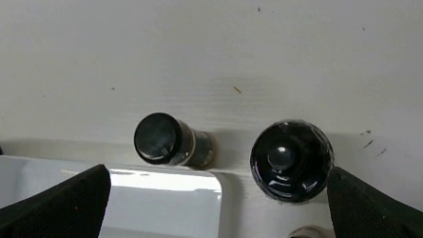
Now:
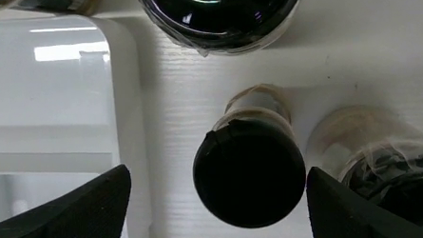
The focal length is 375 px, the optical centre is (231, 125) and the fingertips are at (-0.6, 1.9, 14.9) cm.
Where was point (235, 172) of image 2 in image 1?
out of view
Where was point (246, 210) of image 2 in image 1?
out of view
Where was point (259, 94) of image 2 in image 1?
[309, 231]
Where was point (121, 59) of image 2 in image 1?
[226, 199]
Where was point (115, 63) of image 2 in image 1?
[223, 201]
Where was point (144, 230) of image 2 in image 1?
out of view
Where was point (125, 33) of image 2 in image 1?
[228, 183]
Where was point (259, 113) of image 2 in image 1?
[308, 237]
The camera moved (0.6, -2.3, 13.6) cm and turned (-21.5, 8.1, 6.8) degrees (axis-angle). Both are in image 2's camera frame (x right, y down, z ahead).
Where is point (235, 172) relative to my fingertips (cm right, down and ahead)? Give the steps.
In image 1: out of view, so can't triangulate
Depth by eye ≈ 12.8 cm
Right of the camera = (x - centre x) × depth / focal length = (235 - 231) × 12.8 / 375 = 0.1 cm
Down from the camera = (y - centre y) × depth / focal length = (172 - 125) × 12.8 / 375 = 1.6 cm
Offset = (right, down, depth) - fingertips = (0.1, 1.6, 12.8) - (-0.6, 1.9, 14.9) = (0.7, -0.3, -2.1) cm
Between the fingers? no
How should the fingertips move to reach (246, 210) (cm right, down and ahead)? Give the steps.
In image 1: out of view, so can't triangulate
Depth by eye ≈ 13.0 cm
Right of the camera = (x - centre x) × depth / focal length = (246 - 231) × 13.0 / 375 = 0.5 cm
Down from the camera = (y - centre y) × depth / focal length = (210 - 125) × 13.0 / 375 = 2.9 cm
Offset = (right, down, depth) - fingertips = (0.5, 2.9, 13.0) - (-0.6, 1.9, 14.9) = (1.1, 1.0, -1.9) cm
Between the fingers? yes
